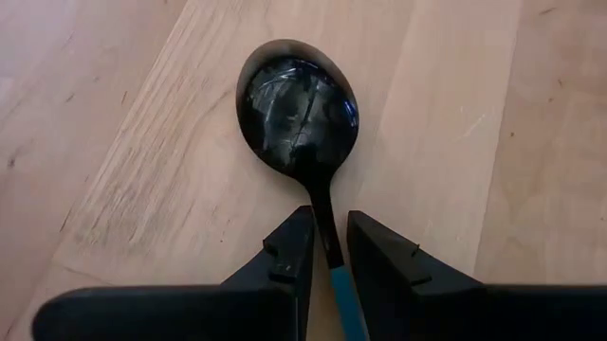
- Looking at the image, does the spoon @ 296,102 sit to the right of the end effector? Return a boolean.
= false
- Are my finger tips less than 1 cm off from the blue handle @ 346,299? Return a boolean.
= false
